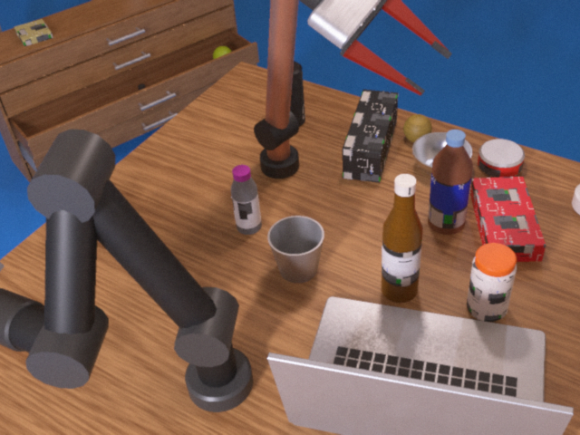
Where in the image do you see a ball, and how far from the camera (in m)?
(417, 127), 1.416 m

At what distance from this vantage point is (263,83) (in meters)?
1.65

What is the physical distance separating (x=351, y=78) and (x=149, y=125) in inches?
32.04

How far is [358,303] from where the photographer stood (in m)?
1.15

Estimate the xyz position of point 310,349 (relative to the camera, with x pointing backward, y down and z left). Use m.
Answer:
(-1.108, 0.200, -0.031)

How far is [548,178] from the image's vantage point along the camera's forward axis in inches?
53.23

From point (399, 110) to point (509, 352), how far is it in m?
0.65

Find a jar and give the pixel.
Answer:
[491,282]

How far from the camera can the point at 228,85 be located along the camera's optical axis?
1.65 meters

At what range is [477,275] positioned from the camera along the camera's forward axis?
1065 millimetres

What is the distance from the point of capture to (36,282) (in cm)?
124.9

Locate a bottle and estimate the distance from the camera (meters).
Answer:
(401, 244), 1.070 meters

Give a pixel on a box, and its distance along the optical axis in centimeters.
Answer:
(370,136), 136.4 centimeters

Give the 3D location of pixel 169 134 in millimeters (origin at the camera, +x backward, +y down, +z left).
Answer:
(-1529, -172, 250)

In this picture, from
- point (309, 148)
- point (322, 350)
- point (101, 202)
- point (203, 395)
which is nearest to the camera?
point (101, 202)

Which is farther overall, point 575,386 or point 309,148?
point 309,148

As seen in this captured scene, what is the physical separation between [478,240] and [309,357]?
37.8cm

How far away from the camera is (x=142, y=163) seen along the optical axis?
4.804 feet

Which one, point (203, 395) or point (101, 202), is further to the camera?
point (203, 395)

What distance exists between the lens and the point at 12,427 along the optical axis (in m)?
1.05

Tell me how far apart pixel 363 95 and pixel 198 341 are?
712 mm
